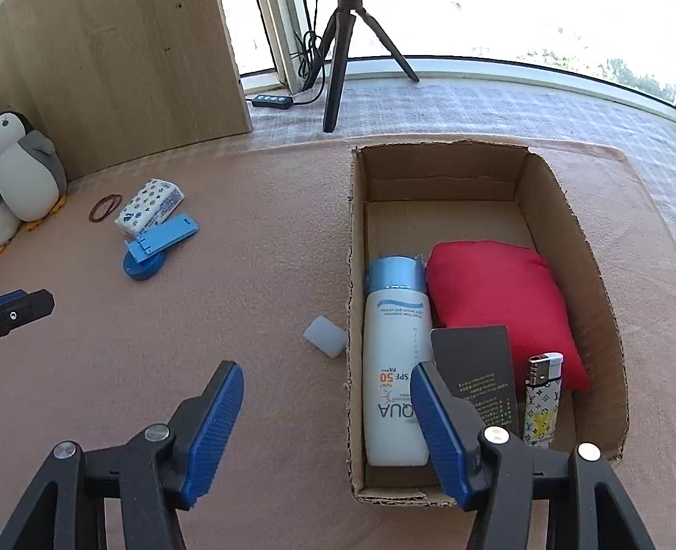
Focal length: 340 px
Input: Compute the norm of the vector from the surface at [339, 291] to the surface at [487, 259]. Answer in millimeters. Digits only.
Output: 119
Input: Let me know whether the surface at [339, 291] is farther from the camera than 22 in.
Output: no
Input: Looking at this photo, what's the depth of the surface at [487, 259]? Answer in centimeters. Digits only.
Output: 22.0
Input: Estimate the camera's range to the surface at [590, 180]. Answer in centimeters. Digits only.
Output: 31.2
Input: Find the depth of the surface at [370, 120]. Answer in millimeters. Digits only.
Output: 408
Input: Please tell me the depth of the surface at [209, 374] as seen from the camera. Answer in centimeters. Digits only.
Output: 24.5
